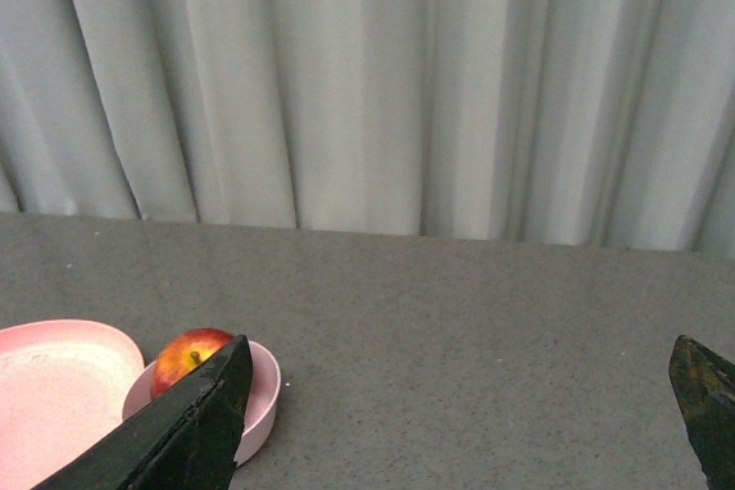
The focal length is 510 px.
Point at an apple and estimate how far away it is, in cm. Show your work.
Pixel: (194, 346)
Endpoints: (151, 378), (217, 329)
Apparent size = sqrt((217 - 151)^2 + (378 - 329)^2) = 82 px
Actual size: about 5.9 cm
Depth = focal length * actual size / apparent size = 510 * 5.9 / 82 = 36.7 cm
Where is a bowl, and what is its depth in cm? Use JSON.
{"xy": [259, 417], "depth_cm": 38.2}
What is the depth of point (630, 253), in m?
0.679
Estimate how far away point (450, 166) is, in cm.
68.4
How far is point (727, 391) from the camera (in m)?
0.083
